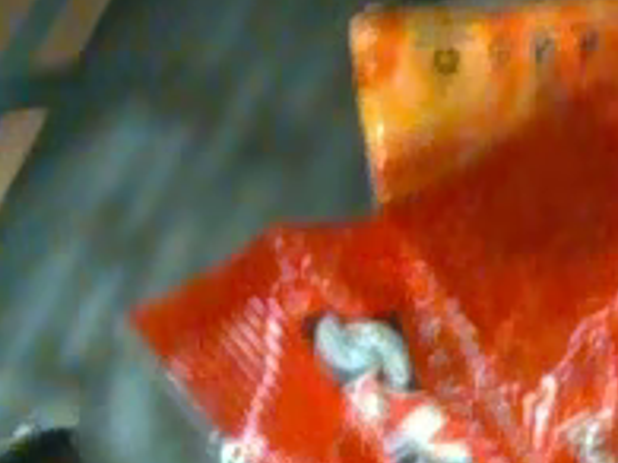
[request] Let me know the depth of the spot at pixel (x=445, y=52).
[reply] About 176 millimetres from the camera.
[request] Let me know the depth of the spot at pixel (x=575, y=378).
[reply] About 150 millimetres from the camera.
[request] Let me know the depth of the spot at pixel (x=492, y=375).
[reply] About 154 millimetres from the camera.
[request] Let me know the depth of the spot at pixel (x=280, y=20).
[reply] About 212 millimetres from the camera.
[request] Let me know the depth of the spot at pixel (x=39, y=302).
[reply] About 241 millimetres from the camera.
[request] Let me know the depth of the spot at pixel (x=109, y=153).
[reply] About 226 millimetres from the camera.
